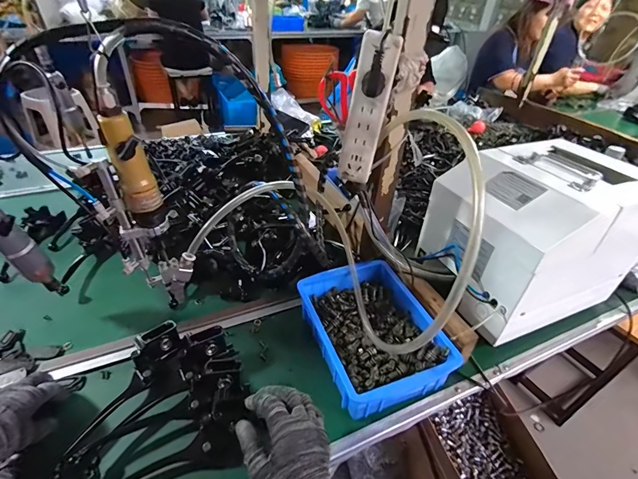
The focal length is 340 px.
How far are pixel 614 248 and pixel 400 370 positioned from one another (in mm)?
399

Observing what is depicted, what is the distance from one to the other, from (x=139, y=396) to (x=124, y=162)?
1.119 feet

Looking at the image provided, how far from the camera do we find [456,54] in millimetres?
2073

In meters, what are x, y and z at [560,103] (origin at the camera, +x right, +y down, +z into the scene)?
(1.316, -0.740, 1.876)

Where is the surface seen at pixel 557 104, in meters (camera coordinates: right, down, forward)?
(1.307, -0.737, 1.882)

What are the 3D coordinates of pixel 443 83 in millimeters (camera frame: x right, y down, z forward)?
(781, -977, 2159)

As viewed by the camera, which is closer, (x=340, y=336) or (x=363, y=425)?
(x=363, y=425)

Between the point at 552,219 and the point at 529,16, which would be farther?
the point at 529,16

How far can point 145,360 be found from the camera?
507 millimetres

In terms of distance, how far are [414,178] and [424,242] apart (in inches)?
14.99

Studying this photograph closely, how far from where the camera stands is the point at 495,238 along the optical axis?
532 mm

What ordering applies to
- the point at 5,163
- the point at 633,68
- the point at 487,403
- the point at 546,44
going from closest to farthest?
1. the point at 487,403
2. the point at 5,163
3. the point at 546,44
4. the point at 633,68

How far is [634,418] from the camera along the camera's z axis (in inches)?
53.84

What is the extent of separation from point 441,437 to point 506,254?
650mm

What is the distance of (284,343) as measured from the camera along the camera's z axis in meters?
0.60

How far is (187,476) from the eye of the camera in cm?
43.8

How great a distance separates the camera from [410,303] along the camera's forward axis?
1.942ft

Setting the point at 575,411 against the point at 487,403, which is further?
the point at 575,411

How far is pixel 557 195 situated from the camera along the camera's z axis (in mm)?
512

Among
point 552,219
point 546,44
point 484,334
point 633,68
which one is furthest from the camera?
point 633,68

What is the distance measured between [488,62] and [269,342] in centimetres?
193.0

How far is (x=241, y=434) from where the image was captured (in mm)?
369

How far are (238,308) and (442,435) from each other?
0.69 m
